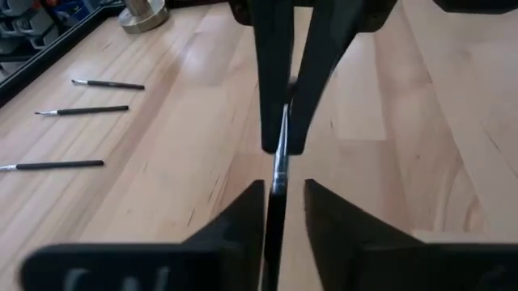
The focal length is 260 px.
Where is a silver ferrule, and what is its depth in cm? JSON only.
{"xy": [279, 184], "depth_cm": 9.3}
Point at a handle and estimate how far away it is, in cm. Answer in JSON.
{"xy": [42, 166], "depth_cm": 28.0}
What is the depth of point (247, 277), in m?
0.063
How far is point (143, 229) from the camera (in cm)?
21.0
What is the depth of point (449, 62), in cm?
27.6
